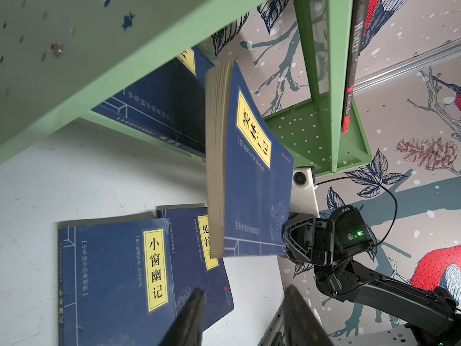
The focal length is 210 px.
If the gripper was sweeping leftward in the camera view to line up with the bottom navy book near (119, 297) and stopped now, which describes its error, stopped short or overshot?
1: stopped short
2: overshot
1

Counting pixel columns from the left edge, does the bottom navy book come after the middle column?
1: yes
2: no
2

